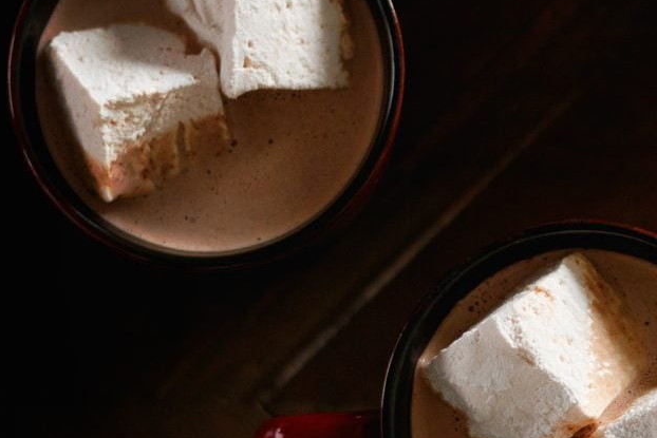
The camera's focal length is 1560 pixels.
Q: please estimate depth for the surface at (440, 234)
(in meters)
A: 0.415m
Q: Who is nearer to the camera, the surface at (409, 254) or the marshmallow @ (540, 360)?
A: The marshmallow @ (540, 360)
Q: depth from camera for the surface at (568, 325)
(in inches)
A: 14.4in
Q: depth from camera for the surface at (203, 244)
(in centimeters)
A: 39.3cm
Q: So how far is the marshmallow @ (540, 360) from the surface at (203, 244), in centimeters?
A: 9.5cm
